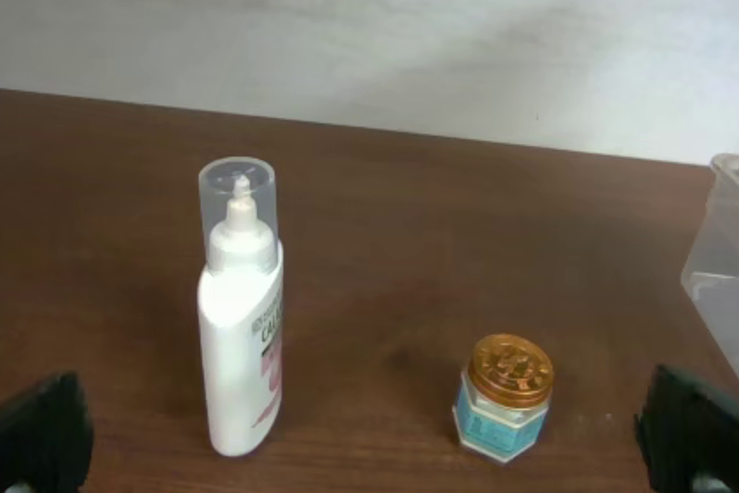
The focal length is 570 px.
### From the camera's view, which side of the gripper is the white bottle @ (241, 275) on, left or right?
left

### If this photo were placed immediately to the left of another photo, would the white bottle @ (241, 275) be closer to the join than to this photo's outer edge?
no

